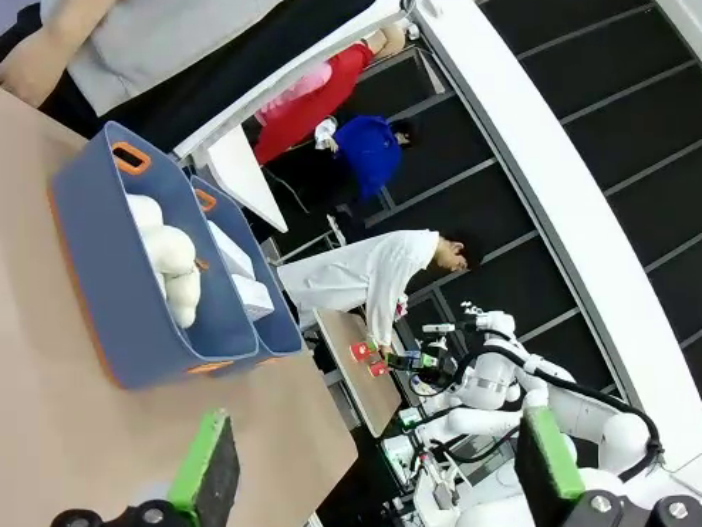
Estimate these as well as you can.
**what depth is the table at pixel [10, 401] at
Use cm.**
31.5 centimeters

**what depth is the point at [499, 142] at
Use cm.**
425.1 centimeters

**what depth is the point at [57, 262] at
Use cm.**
45.7 centimeters

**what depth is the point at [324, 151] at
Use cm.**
309.3 centimeters

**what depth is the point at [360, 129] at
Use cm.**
308.1 centimeters

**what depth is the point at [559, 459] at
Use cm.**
11.2 centimeters

